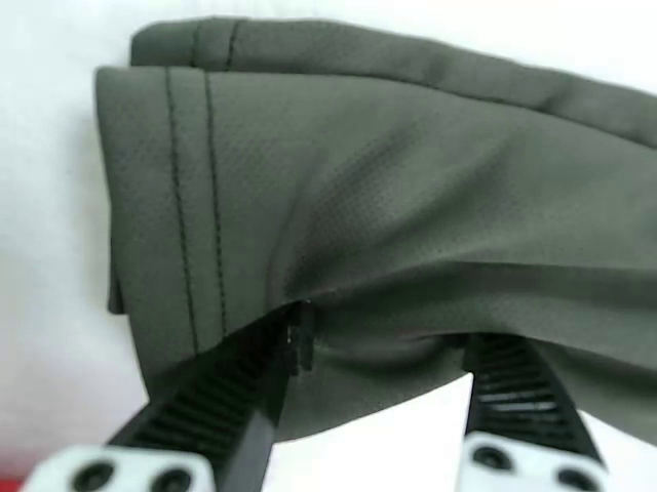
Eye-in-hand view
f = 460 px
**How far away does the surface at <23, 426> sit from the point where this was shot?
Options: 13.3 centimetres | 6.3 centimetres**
13.3 centimetres

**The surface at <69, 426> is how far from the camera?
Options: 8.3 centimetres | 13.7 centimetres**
13.7 centimetres

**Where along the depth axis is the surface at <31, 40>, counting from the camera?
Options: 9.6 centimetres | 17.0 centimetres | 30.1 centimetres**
9.6 centimetres

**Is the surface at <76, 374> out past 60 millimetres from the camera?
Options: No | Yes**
Yes

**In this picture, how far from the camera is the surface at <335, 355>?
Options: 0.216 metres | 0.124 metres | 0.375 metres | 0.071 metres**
0.124 metres

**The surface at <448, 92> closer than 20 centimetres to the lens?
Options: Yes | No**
Yes

